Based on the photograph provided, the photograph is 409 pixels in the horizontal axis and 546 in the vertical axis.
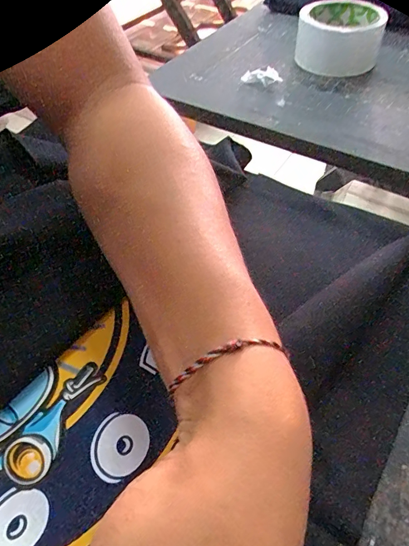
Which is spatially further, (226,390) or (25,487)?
(25,487)

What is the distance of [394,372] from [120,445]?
155 millimetres

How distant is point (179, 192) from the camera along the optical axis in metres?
0.189

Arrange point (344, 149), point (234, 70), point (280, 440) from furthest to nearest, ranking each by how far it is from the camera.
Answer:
point (234, 70), point (344, 149), point (280, 440)

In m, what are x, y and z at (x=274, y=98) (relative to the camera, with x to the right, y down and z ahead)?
(0.075, -0.187, 0.418)

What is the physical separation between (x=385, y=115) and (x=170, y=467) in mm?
422

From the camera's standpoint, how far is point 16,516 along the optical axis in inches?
6.71

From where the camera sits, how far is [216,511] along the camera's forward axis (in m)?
0.098

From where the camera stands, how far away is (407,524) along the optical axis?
0.168 meters

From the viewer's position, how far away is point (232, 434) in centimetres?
11.0

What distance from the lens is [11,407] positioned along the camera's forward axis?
0.664 ft

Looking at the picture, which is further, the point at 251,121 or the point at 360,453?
the point at 251,121

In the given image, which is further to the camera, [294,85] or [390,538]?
[294,85]

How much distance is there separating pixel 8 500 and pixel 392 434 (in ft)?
0.607

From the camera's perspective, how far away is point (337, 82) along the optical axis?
44.2cm

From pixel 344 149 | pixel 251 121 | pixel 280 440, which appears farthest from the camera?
pixel 251 121

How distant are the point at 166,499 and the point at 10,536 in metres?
0.108

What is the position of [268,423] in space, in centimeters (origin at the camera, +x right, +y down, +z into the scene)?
(1.9, 4.4, 11.1)

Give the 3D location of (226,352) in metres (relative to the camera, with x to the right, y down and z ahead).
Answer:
(0.008, 0.027, 0.131)

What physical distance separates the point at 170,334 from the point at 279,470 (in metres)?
0.068

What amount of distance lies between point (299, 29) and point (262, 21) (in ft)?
0.412

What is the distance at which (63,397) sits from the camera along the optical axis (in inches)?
8.12

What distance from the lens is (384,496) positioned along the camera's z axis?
6.86 inches
